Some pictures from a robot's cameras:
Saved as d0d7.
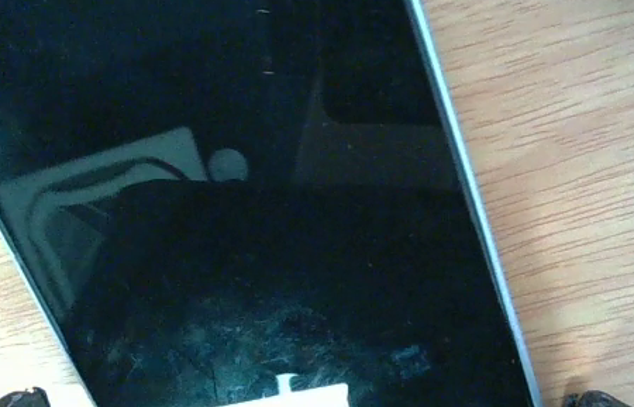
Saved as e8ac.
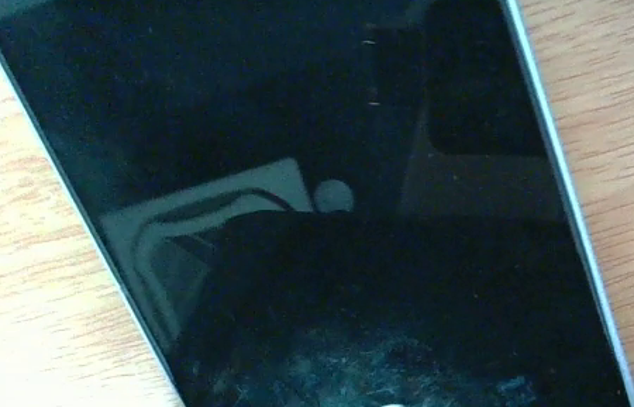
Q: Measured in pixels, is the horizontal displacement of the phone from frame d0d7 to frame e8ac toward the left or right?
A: Right.
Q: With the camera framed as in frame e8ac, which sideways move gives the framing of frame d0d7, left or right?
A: Right.
